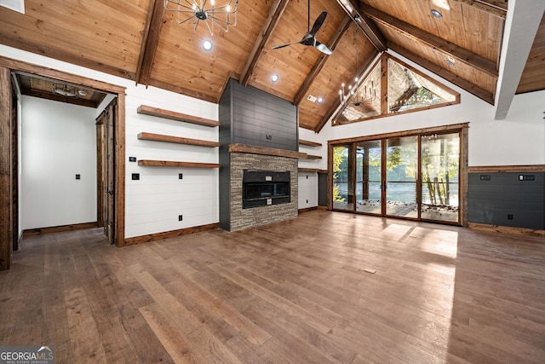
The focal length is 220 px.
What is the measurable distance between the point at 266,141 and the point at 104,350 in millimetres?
4908

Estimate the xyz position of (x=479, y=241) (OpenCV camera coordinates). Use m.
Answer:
(3.84, 1.11, 4.07)

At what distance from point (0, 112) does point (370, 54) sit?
8.22 meters

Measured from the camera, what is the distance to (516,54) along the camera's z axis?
2.74 metres

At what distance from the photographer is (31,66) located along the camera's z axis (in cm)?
311

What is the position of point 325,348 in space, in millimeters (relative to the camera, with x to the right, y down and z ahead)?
(371, 1157, 1529)

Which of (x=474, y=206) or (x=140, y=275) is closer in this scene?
(x=140, y=275)

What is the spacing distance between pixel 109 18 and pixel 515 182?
322 inches

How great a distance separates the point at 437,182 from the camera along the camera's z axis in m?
5.88

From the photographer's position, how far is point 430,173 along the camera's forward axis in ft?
19.6

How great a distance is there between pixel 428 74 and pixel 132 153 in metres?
7.39

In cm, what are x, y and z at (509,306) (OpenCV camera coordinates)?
(218, 114, 202)

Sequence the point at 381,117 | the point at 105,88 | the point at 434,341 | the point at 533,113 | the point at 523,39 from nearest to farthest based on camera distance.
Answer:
the point at 434,341 < the point at 523,39 < the point at 105,88 < the point at 533,113 < the point at 381,117

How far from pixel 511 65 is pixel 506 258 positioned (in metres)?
2.72

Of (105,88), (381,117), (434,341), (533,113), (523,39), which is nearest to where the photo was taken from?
(434,341)

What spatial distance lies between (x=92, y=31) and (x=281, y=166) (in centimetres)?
442

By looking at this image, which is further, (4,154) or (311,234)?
(311,234)

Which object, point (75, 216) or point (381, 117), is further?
point (381, 117)

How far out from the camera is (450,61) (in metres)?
4.93

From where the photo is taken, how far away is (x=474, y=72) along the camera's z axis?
461 centimetres

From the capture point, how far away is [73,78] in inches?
135

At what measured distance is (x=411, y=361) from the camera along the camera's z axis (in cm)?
142

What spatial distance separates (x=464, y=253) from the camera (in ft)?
11.2
